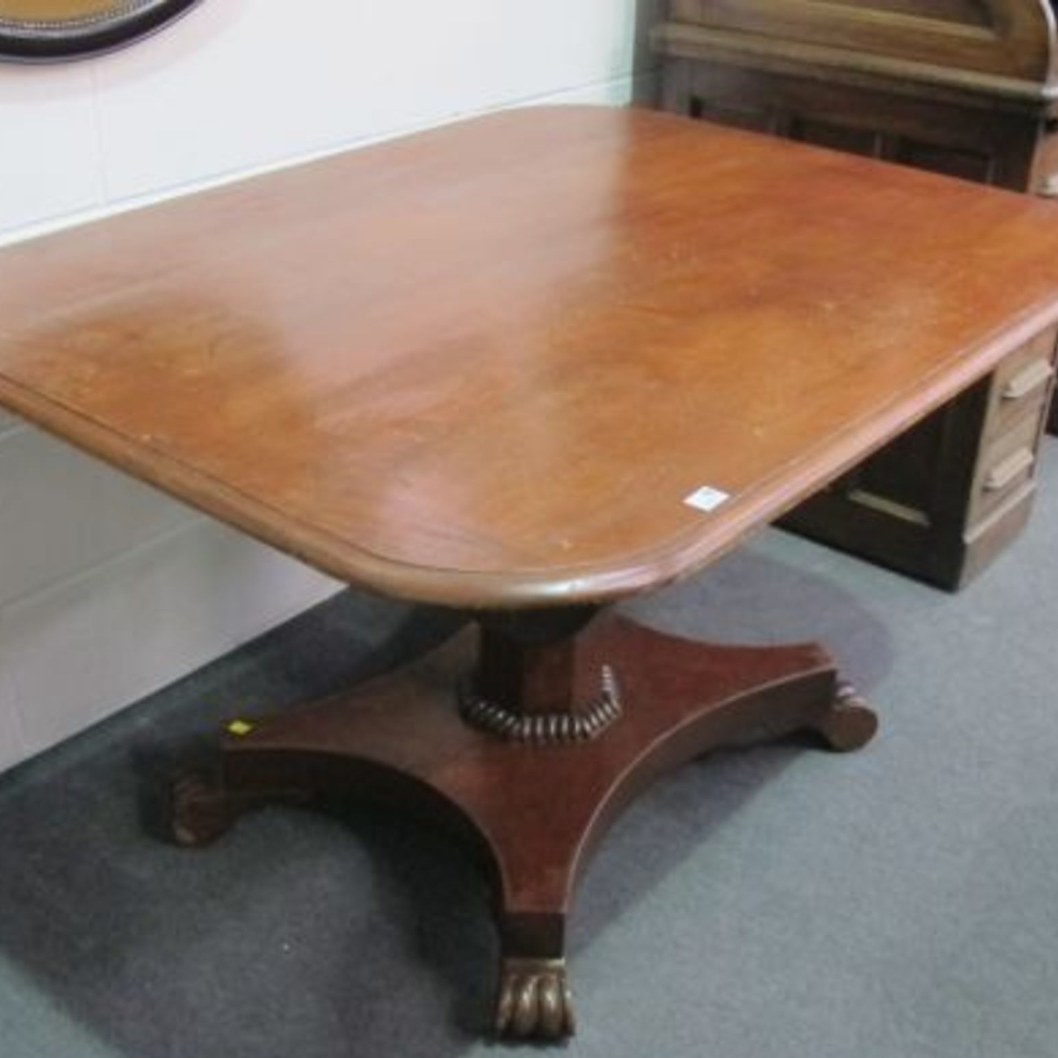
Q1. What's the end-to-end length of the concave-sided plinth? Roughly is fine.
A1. ~3 feet

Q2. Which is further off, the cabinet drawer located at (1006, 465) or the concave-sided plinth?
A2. the cabinet drawer

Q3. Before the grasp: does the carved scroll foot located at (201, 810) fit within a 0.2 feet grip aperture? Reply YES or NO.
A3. NO

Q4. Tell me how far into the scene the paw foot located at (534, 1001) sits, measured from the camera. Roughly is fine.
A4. ~10 feet

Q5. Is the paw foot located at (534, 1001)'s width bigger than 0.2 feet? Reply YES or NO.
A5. YES

